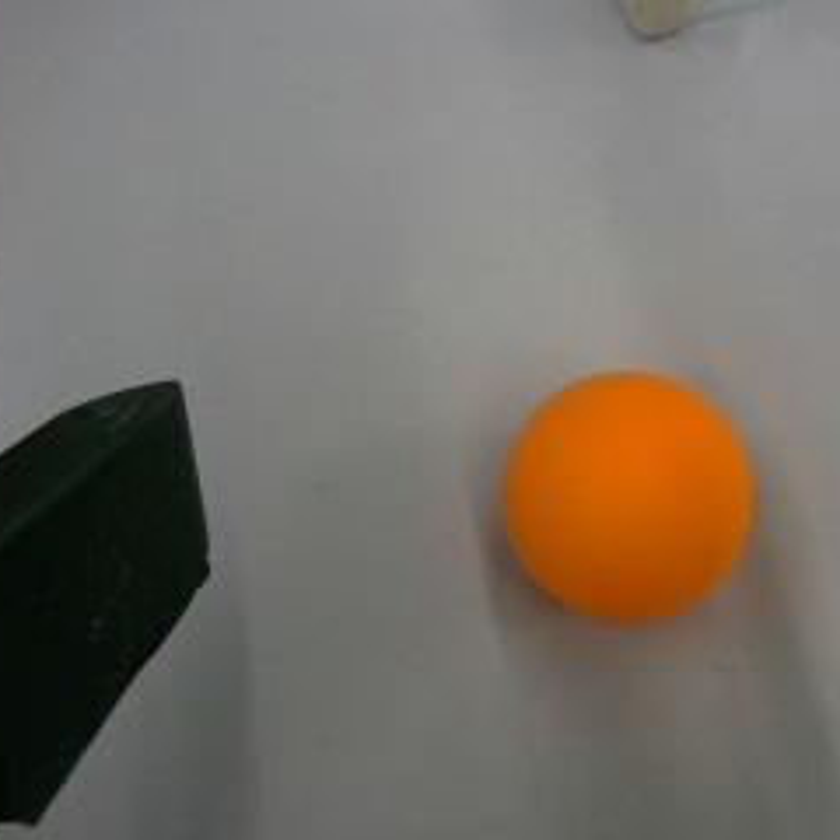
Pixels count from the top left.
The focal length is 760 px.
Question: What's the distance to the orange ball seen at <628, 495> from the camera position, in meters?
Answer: Depth: 0.112 meters.

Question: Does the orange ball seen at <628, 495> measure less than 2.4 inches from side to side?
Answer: yep

